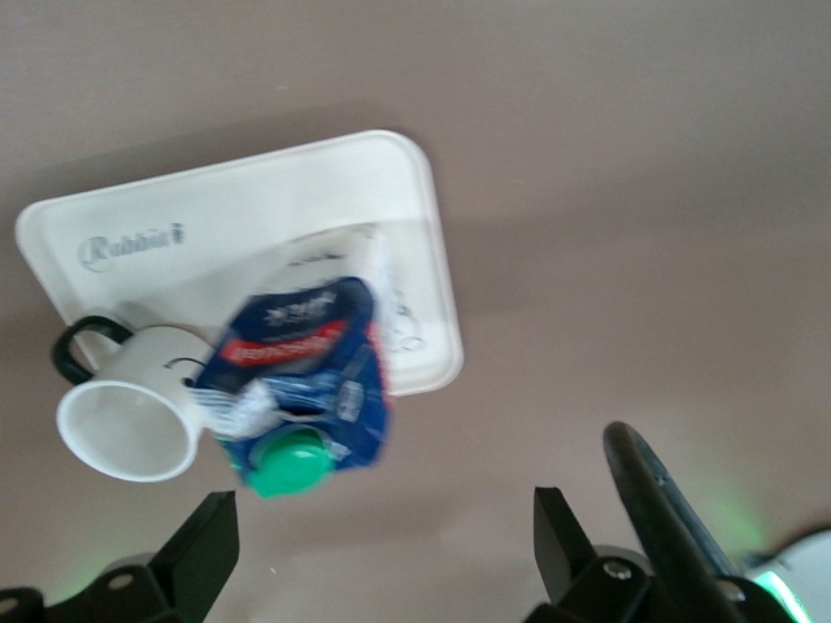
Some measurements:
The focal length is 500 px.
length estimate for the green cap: 1.4 inches
